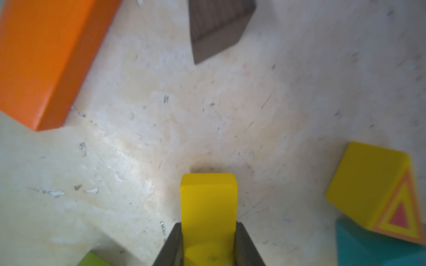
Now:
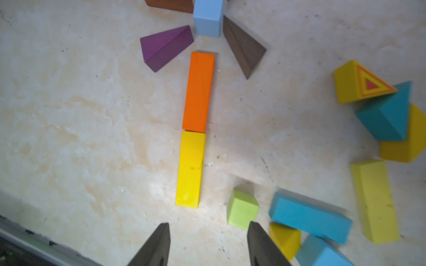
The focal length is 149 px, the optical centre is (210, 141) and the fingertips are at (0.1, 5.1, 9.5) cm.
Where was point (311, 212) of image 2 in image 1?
out of view
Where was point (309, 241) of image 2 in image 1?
out of view
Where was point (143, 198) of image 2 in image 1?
out of view
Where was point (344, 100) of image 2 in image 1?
[338, 206]
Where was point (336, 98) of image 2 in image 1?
[325, 188]
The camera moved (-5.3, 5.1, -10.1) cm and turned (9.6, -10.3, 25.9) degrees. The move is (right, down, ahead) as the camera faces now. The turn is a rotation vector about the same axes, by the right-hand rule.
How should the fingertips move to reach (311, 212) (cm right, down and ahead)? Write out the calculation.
Match in image 1: out of view, so can't triangulate
Depth by eye: about 17.7 cm
Right of the camera: about 12.0 cm
Down from the camera: about 7.9 cm
From the fingertips = (right, down, depth) - fingertips = (12.0, 7.9, 17.7) - (0.1, 5.1, 9.5) = (11.9, 2.8, 8.2) cm
If I closed now, would that point be between the fingertips? no
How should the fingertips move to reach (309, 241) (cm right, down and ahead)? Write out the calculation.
Match in image 1: out of view, so can't triangulate
Depth by eye: about 18.4 cm
Right of the camera: about 12.3 cm
Down from the camera: about 11.5 cm
From the fingertips = (right, down, depth) - fingertips = (12.3, 11.5, 18.4) - (0.1, 5.1, 9.5) = (12.2, 6.4, 8.9) cm
If I closed now, would that point be between the fingertips? no
